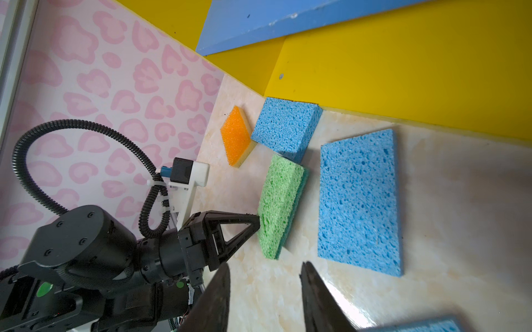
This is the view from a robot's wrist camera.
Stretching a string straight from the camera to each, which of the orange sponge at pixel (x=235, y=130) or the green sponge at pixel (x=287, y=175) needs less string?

the green sponge

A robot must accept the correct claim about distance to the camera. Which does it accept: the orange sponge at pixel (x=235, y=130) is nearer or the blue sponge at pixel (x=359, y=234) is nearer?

the blue sponge is nearer

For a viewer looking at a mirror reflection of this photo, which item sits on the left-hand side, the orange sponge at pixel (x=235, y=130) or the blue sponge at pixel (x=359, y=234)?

the blue sponge

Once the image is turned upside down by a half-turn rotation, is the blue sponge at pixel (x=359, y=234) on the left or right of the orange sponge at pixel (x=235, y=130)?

left

